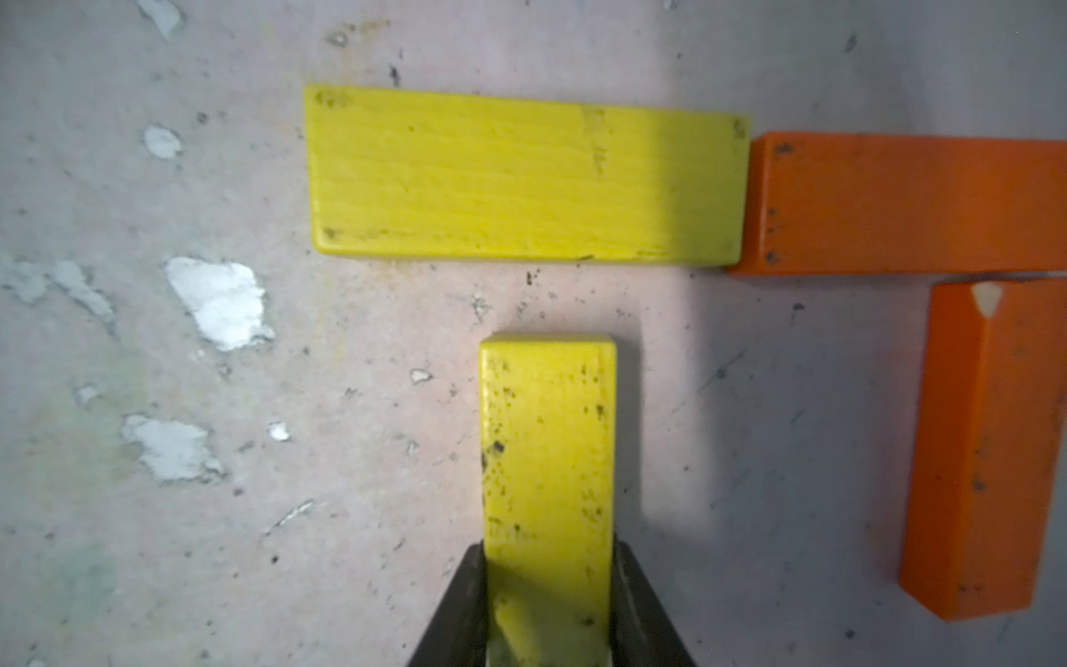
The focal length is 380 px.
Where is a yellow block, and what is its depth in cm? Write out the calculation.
Location: (442, 174)
Edge pixels: (309, 168), (744, 195)
Size in pixels = √((744 - 309)² + (195 - 168)²) = 436 px
Physical size ≈ 9.0 cm
Depth = focal length × physical size / size in pixels = 380 × 9.0 / 436 = 7.8 cm
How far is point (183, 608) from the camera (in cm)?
9.5
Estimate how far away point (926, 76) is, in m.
0.10
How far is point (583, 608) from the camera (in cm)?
8.5
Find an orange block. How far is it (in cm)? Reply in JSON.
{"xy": [857, 202], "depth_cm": 8.6}
